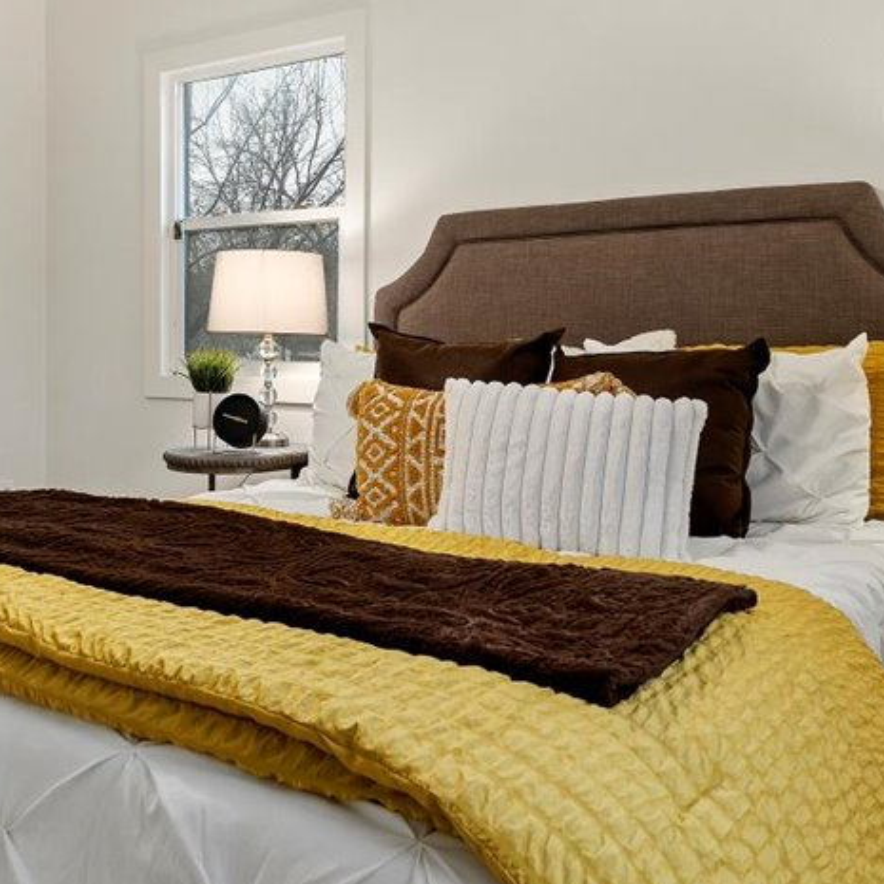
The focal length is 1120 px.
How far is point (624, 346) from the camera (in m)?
2.740
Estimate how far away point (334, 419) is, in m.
2.893
